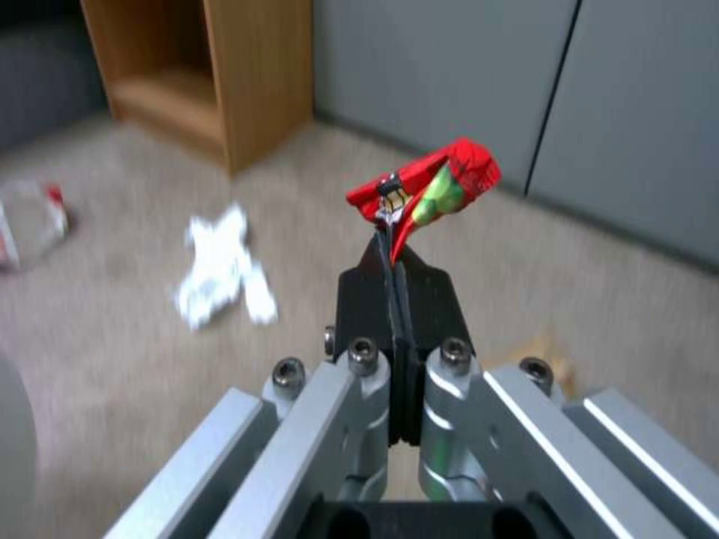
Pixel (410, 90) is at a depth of 32.4 inches.
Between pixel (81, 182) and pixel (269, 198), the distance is 15.3 inches.
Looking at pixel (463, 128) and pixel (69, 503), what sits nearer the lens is pixel (69, 503).
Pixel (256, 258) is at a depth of 24.1 inches.
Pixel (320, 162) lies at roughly 32.6 inches from the camera.
